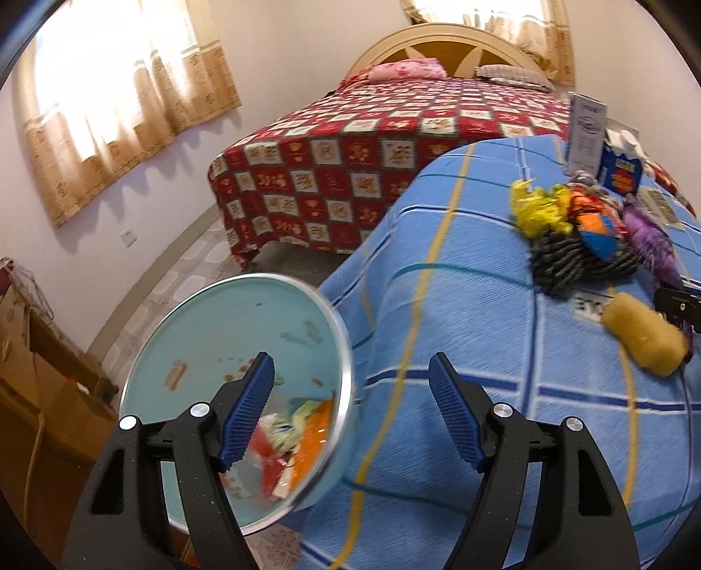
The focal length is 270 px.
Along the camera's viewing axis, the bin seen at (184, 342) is 24.8cm out.
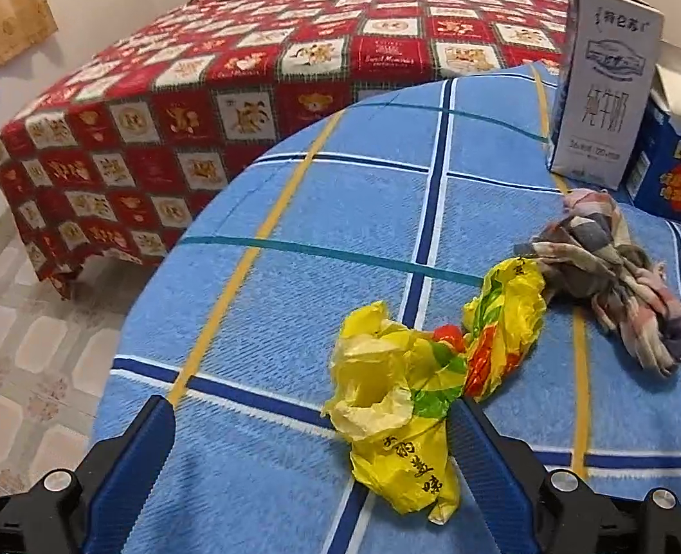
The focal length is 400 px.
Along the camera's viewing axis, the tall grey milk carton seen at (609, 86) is 17.5cm out.
